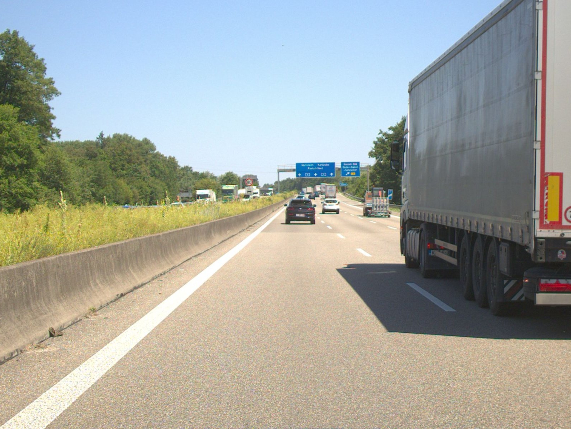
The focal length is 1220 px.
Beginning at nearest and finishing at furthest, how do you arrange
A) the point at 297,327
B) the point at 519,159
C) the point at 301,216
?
the point at 519,159, the point at 297,327, the point at 301,216

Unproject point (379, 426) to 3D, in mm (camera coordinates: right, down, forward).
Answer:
(669, 1489, 8658)

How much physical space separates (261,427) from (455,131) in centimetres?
1303

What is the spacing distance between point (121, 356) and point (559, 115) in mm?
5090

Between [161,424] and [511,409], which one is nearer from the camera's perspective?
[161,424]

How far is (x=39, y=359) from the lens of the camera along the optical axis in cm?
1219

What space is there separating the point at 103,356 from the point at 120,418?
12.0ft

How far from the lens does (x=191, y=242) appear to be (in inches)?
1246

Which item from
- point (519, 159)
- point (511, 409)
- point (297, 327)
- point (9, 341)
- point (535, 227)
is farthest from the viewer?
point (297, 327)

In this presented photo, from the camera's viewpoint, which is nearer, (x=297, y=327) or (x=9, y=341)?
(x=9, y=341)

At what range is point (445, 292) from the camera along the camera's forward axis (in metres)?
21.7

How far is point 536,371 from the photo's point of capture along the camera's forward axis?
1178 cm

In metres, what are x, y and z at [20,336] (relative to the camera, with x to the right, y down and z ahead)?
(-2.65, 1.21, 12.24)

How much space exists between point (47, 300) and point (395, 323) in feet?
15.6

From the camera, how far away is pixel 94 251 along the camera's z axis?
717 inches

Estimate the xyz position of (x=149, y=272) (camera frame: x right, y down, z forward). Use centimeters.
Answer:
(-253, 107, 2277)

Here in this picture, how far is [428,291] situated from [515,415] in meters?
12.6

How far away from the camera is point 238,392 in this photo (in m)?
10.3

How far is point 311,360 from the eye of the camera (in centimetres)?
1241

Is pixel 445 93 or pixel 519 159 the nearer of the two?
pixel 519 159

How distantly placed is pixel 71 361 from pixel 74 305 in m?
3.36

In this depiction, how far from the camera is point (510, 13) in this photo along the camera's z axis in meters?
15.5

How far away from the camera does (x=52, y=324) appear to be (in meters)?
13.7
